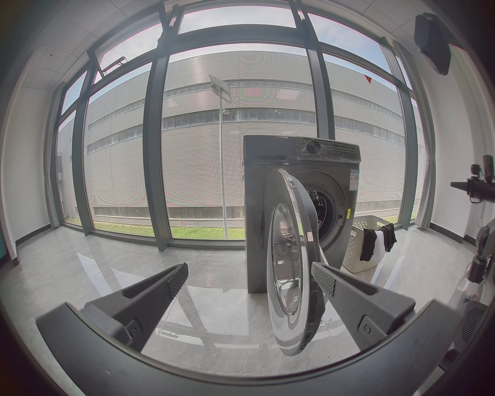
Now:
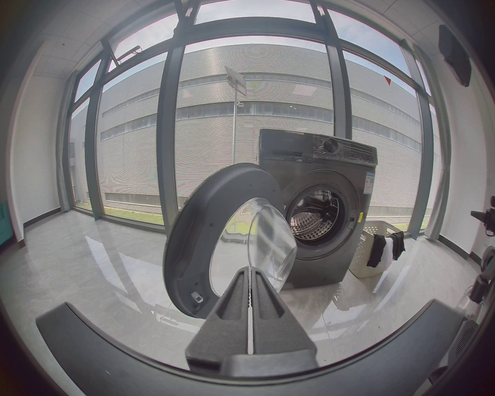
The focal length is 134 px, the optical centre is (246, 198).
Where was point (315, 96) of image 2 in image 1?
[299, 100]
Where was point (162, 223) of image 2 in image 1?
[152, 235]
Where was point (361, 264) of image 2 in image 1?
[354, 259]
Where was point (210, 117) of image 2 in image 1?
[196, 126]
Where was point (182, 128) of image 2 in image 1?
[168, 138]
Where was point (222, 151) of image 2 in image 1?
[210, 159]
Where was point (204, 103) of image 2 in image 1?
[190, 112]
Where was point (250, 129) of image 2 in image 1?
[236, 135]
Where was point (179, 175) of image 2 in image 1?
[168, 186]
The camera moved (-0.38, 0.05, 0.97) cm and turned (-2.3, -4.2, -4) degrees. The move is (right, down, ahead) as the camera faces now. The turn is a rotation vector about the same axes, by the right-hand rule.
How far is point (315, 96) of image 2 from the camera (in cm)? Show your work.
In image 1: (299, 100)
Lens distortion: too large to triangulate
Estimated depth ≈ 88.3 cm
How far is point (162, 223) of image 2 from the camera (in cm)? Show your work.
In image 1: (152, 235)
Lens distortion: too large to triangulate
Estimated depth ≈ 130.7 cm
